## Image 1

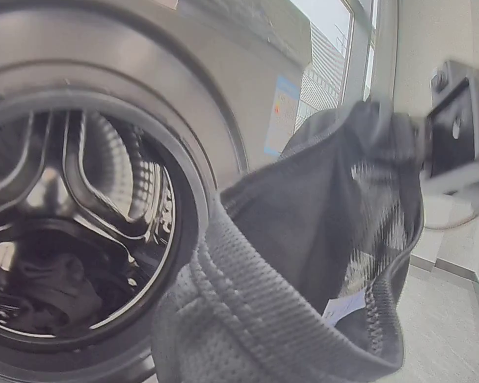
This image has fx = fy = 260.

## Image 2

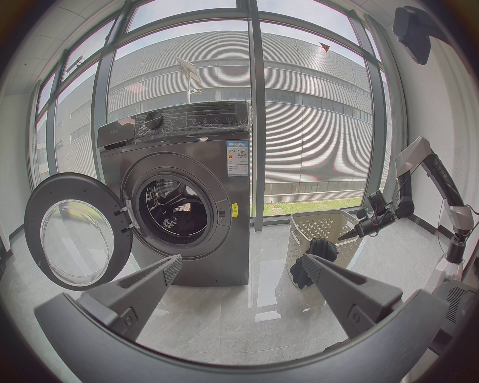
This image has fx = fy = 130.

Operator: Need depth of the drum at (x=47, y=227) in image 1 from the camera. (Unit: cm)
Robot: Around 39.5 cm.
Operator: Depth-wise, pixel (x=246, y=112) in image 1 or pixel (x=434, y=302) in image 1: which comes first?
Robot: Pixel (x=246, y=112) in image 1.
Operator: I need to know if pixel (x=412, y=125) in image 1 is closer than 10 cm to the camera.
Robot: No.
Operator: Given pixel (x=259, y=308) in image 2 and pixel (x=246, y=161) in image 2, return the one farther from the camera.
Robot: Pixel (x=259, y=308) in image 2.
